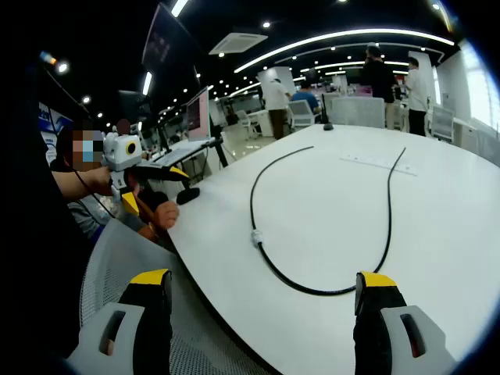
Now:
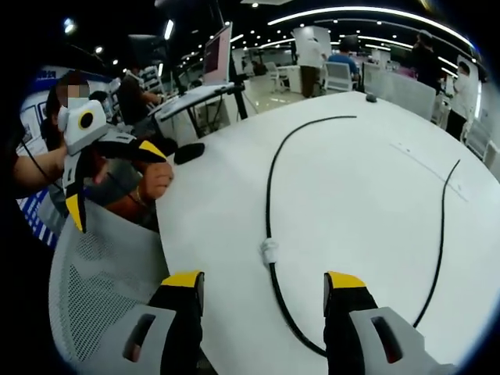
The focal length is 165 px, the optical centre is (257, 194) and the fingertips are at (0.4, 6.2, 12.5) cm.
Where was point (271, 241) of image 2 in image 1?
[257, 230]
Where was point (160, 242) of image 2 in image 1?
[180, 259]
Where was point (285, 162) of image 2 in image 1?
[261, 190]
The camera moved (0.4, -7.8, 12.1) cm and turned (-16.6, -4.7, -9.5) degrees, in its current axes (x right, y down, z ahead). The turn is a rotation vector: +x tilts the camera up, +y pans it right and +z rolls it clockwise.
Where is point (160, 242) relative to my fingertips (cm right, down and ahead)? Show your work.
In image 1: (180, 259)
Lens distortion: large, but it has little effect on this depth
Corrected for the turn = (180, 259) rotated by (16.6, 4.7, 9.5) degrees = (195, 196)
Parallax in y = 196 - 242 = -46 px
Pixels from centre = 196 - 194 = 2 px
Depth = (focal length × move down - pixels from centre × move ahead) / parallax = (165 × (-7.8) - 2 × 12.1) / (-46) = (-1287 - 24.2) / (-46) = -1311.2 / (-46) = 28.5 cm
Right of the camera ≈ -19.7 cm
Down from the camera ≈ 9.8 cm
Offset = (right, down, depth) - fingertips = (-19.7, 9.8, 28.5) - (0.4, 6.2, 12.5) = (-20.1, 3.6, 16.0) cm
Would closing now pinch that exact spot? no
